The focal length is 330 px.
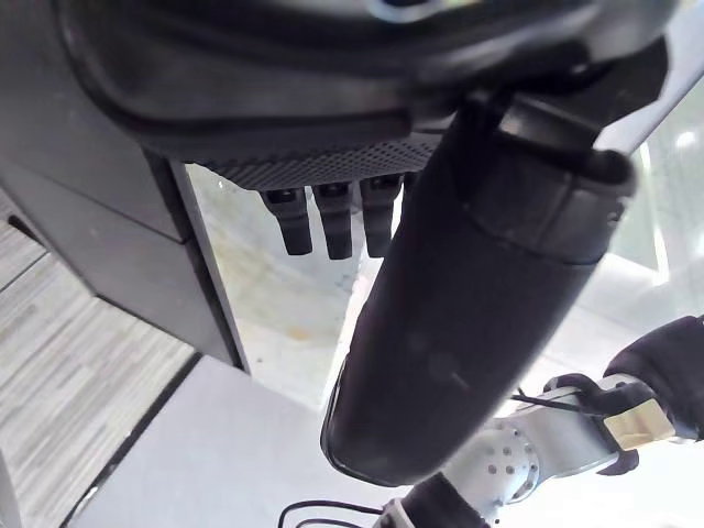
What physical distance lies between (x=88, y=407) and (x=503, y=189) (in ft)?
5.16

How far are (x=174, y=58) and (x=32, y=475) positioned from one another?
1618mm

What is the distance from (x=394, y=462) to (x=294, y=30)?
0.08 metres

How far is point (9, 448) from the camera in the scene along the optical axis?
36.65 inches

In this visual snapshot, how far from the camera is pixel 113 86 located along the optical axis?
0.05m

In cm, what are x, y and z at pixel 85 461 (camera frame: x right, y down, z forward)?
(-111.9, 72.3, 130.8)

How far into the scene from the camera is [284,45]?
1.66 inches

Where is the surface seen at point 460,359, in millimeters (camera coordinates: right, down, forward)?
(17, 15, 60)

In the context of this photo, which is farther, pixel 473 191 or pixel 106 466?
pixel 106 466

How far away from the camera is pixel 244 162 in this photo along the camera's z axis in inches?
2.97

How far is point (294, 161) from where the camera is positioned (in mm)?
77

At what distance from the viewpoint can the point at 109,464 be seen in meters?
1.39

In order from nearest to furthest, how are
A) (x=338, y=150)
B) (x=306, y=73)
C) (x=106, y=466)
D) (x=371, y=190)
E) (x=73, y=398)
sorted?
(x=306, y=73) → (x=338, y=150) → (x=371, y=190) → (x=73, y=398) → (x=106, y=466)

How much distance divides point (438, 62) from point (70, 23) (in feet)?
0.16

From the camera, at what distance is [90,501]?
1.33m

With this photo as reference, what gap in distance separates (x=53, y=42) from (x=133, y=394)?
1522 millimetres

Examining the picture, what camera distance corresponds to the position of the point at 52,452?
43.36 inches

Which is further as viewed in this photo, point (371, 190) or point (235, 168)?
point (371, 190)

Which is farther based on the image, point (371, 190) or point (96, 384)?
point (96, 384)

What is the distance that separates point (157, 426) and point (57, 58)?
65.00 inches

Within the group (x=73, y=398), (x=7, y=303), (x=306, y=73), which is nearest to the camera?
(x=306, y=73)

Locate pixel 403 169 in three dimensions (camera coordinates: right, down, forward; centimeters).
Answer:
(0.9, -2.8, 8.6)

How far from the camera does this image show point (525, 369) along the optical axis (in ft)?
0.20
